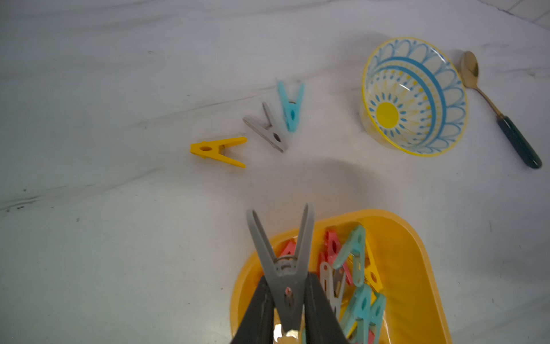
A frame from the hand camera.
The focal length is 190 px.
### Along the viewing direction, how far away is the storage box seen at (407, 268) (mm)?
around 180 millimeters

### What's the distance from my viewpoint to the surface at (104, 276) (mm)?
around 174 millimeters

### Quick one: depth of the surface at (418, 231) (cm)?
around 23.4 centimeters

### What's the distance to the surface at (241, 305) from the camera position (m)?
around 0.152 meters

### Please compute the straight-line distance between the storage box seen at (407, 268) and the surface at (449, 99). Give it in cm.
around 18.5 centimeters

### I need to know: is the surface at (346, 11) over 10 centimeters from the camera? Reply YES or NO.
YES

